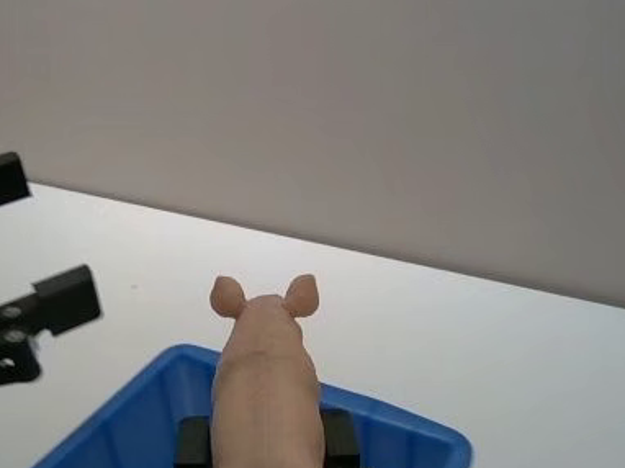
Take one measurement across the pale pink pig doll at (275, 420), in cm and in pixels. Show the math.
Physical size ≈ 2.6 cm
Opposite edges: (211, 425), (319, 418)
Size in the image = sqrt((319 - 211)^2 + (425 - 418)^2) = 108 px
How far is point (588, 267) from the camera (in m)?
0.50
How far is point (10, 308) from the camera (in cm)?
19.8
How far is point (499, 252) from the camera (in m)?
0.53
